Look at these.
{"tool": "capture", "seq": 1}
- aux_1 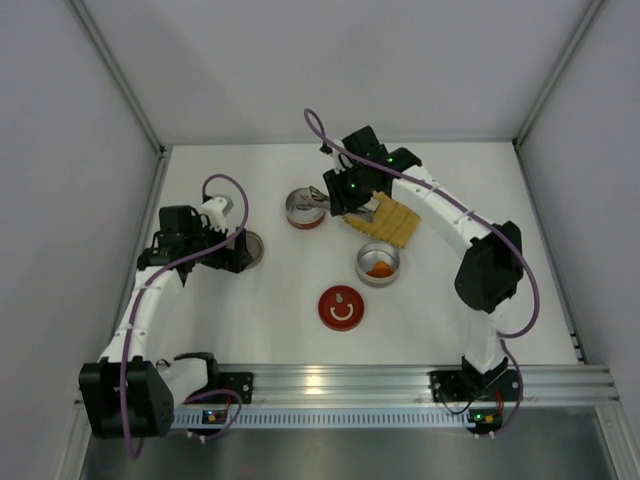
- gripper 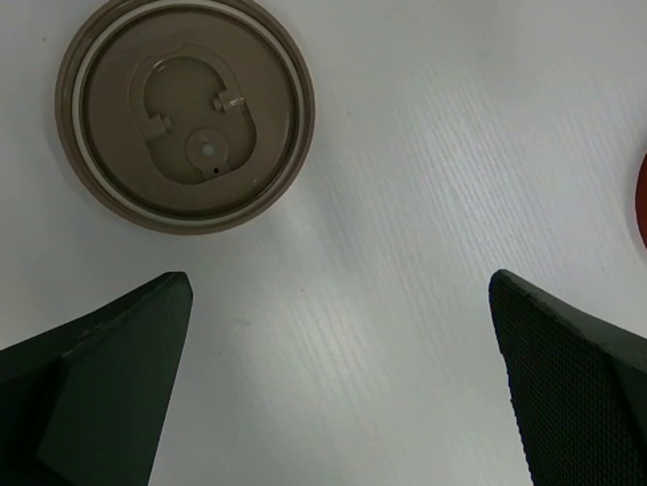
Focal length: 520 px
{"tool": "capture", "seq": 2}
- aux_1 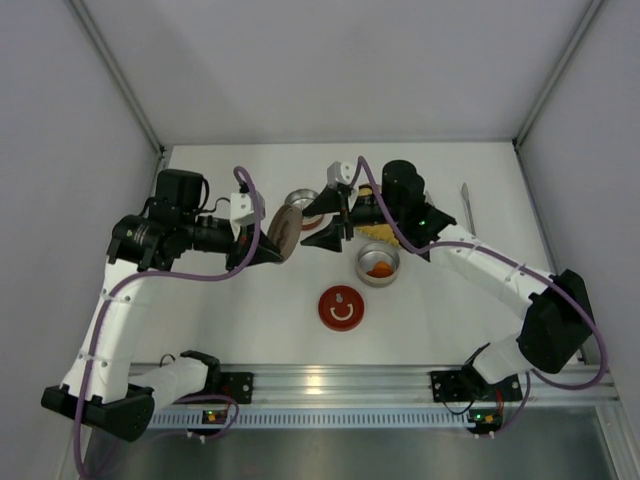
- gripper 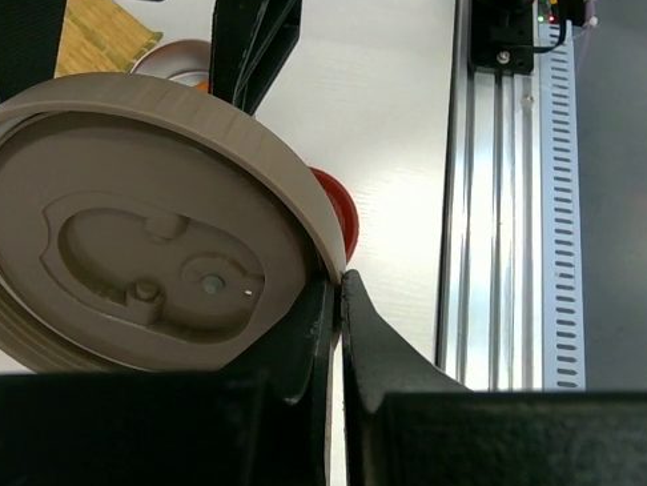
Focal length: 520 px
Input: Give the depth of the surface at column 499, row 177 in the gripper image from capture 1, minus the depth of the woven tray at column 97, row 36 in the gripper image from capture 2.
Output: -21.7 centimetres
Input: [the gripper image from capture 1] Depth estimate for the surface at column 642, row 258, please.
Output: Roughly 30.3 centimetres
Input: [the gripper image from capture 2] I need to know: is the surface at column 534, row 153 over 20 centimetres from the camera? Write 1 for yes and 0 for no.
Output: 1
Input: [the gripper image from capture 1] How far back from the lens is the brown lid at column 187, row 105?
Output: Roughly 24.8 centimetres
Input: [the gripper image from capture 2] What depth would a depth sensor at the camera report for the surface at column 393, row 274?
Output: Roughly 47.9 centimetres
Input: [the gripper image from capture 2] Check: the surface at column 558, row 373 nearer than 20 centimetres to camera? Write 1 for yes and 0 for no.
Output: 0
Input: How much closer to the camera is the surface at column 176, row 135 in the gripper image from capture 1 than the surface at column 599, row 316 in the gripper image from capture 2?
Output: 22.9 centimetres
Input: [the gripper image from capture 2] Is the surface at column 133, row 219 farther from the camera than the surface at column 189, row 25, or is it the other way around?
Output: The surface at column 189, row 25
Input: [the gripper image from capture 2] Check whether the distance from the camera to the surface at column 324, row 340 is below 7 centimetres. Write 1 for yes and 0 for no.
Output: 0
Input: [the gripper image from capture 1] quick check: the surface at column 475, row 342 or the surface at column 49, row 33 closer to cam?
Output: The surface at column 49, row 33
